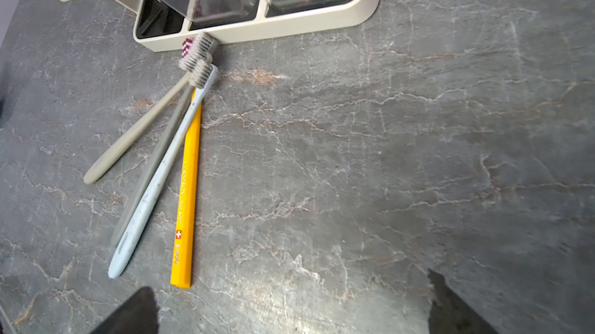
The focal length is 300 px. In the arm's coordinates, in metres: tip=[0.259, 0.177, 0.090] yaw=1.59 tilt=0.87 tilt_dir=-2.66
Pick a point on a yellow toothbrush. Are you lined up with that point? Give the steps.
Yellow toothbrush: at (181, 257)
Going straight down, the gripper lands at: (362, 276)
Gap right in the image ≈ -0.126 m
Gap up in the image ≈ 0.004 m
Image right, in the arm's axes = (cos(yaw), sin(yaw)) = (cos(1.59), sin(1.59)) = (-0.019, 1.000)
Image up, in the arm's axes = (-sin(yaw), cos(yaw)) = (-1.000, -0.019)
Move = gap right × image right + gap up × image up = -0.126 × (-0.019, 1.000) + 0.004 × (-1.000, -0.019) = (-0.002, -0.126) m
New position = tip + move = (0.259, 0.177) + (-0.002, -0.126) = (0.257, 0.051) m
Length of the move = √((-0.002)² + (-0.126)²) = 0.126 m
Lined up (within 0.02 m)? 0.126 ≥ 0.02, so no
